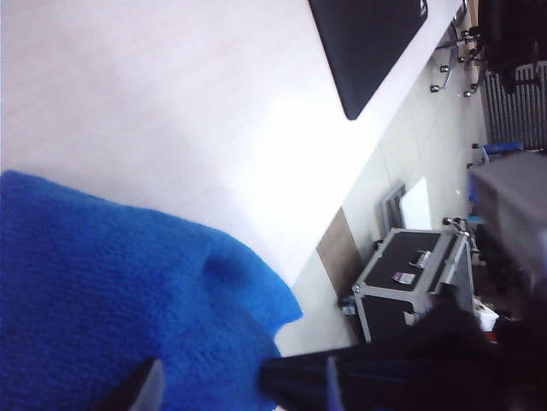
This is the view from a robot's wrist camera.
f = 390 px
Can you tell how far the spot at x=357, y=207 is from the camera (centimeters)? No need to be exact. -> 213 cm.
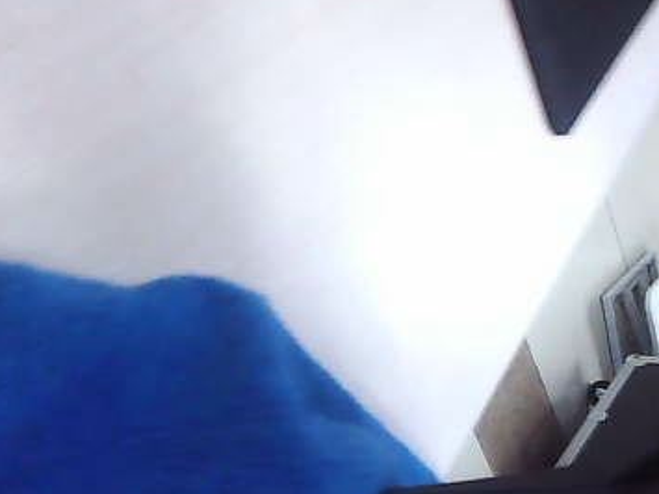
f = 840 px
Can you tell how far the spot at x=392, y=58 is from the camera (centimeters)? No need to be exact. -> 30 cm.
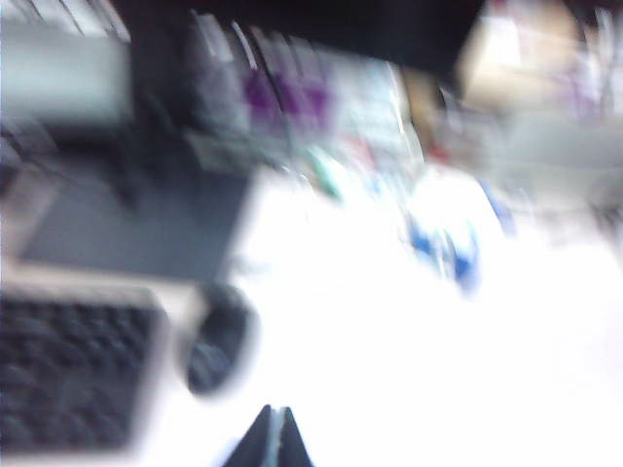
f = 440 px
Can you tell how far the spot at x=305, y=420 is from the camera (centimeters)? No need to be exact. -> 40 cm.
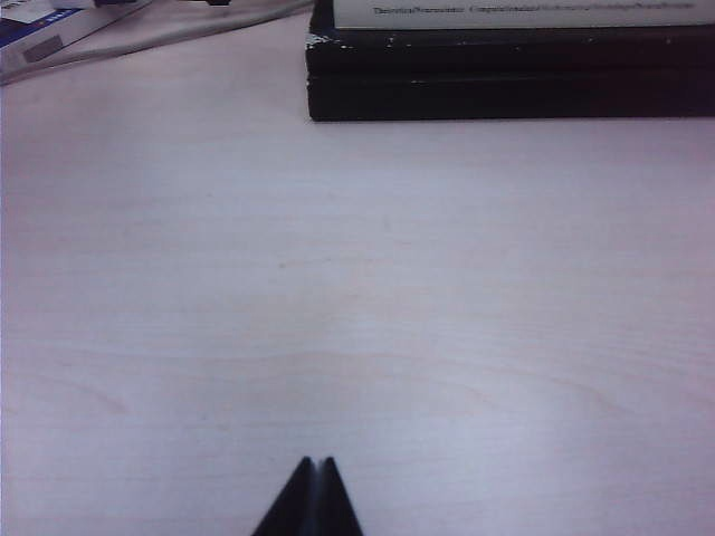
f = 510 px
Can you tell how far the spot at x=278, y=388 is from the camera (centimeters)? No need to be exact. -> 21 cm.
